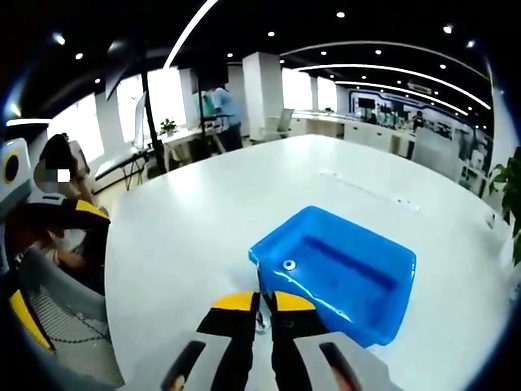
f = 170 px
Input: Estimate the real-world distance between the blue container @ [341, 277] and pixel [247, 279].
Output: Estimated: 12.0cm.
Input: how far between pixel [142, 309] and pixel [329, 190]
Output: Roughly 42.1cm.
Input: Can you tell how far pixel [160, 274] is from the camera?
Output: Close to 20.7cm.
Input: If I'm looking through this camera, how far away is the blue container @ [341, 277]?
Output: 18.8cm.
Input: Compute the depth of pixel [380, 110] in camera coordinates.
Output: 344.5cm from the camera.
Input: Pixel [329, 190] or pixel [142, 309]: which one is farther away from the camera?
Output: Pixel [329, 190] is more distant.
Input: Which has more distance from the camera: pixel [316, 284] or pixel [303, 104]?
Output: Pixel [303, 104] lies farther out.
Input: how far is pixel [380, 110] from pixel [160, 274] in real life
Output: approx 553.0cm
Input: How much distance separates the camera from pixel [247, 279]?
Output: Approximately 20.3cm.
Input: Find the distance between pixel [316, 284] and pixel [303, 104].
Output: Estimated: 537.1cm.
